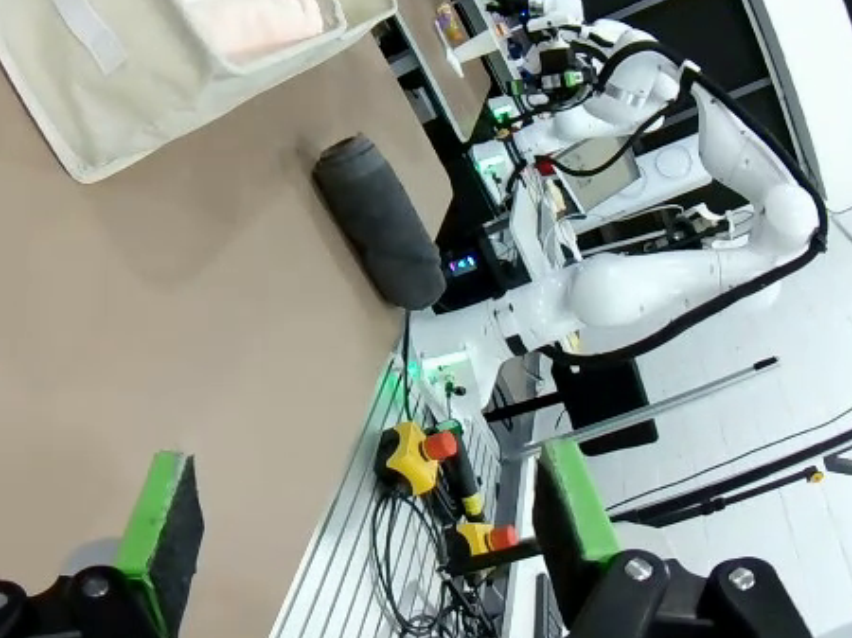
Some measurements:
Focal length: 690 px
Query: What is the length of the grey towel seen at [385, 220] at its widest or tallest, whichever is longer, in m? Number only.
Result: 0.210
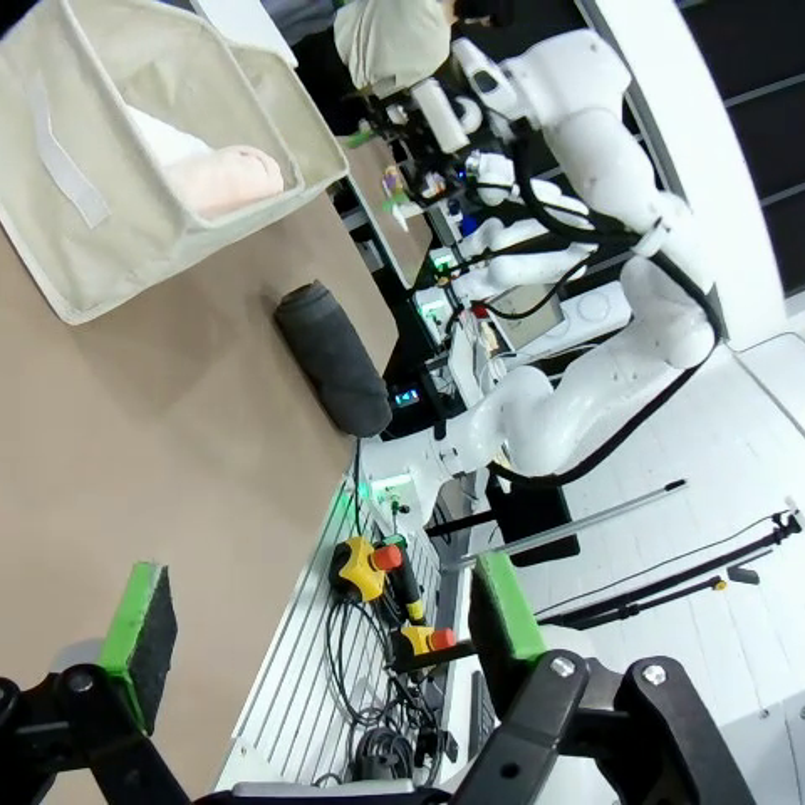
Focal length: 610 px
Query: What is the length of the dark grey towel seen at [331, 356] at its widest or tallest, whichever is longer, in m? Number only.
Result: 0.207
